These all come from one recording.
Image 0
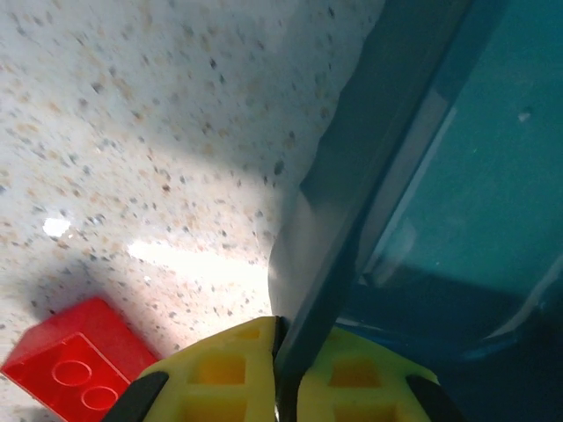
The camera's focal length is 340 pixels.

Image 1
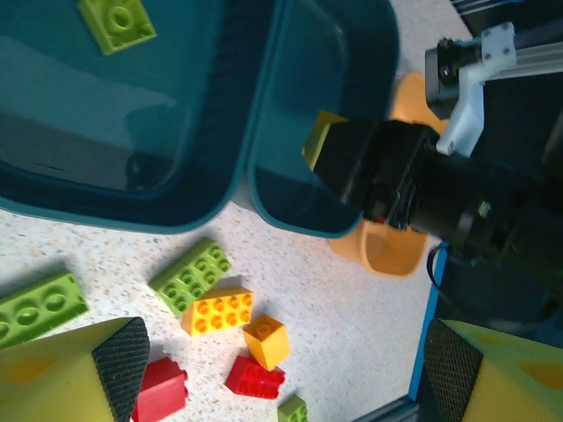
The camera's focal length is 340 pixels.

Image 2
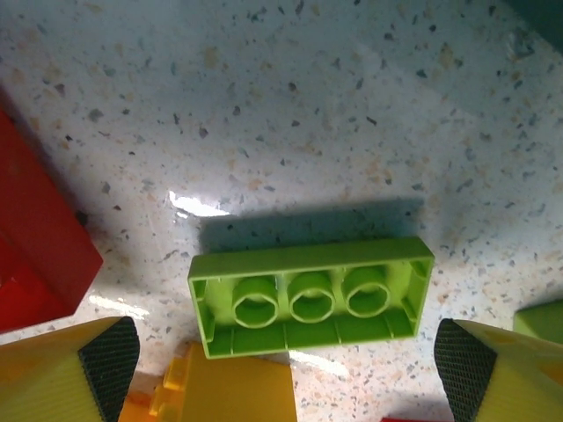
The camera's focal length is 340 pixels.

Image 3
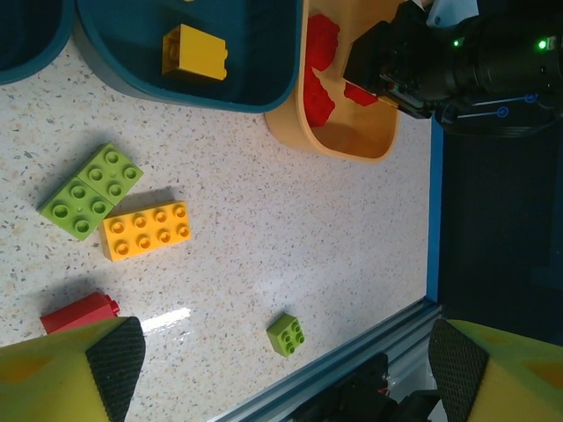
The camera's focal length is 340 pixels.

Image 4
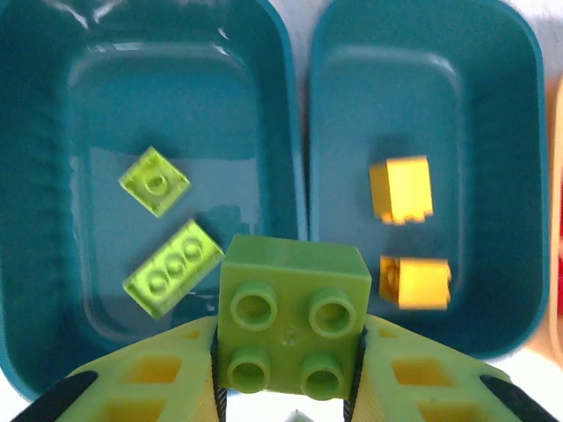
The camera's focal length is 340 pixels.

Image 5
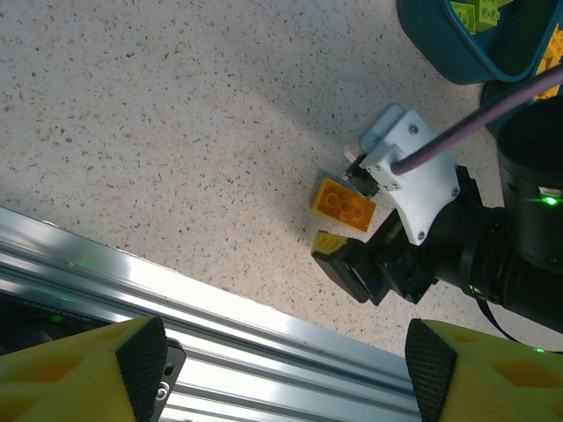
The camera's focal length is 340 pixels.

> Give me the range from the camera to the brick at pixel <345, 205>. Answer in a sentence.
The brick at pixel <345, 205> sits 32.1cm from the camera.
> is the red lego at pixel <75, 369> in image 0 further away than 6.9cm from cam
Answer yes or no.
Yes
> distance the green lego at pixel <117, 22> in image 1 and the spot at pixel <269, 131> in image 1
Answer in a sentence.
Measured point to point, the green lego at pixel <117, 22> in image 1 and the spot at pixel <269, 131> in image 1 are 15.9cm apart.
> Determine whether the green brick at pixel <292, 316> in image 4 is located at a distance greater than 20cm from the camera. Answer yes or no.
No
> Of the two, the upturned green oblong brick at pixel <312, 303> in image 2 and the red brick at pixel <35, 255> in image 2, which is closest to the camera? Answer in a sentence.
Between the upturned green oblong brick at pixel <312, 303> in image 2 and the red brick at pixel <35, 255> in image 2, the one more in the foreground is the red brick.
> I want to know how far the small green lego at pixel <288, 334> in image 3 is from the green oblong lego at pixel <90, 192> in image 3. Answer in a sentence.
Between the small green lego at pixel <288, 334> in image 3 and the green oblong lego at pixel <90, 192> in image 3, the distance is 23.9cm.
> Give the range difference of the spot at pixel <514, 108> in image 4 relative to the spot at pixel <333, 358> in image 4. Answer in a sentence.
How much farther the spot at pixel <514, 108> in image 4 is than the spot at pixel <333, 358> in image 4 from the camera: 17.2cm.
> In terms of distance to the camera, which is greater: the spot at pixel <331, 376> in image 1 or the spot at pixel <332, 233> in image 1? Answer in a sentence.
Comparing how far the spot at pixel <331, 376> in image 1 and the spot at pixel <332, 233> in image 1 are from the camera, the farther is the spot at pixel <331, 376> in image 1.
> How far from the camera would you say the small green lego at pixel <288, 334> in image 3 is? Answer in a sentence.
The small green lego at pixel <288, 334> in image 3 sits 36.2cm from the camera.
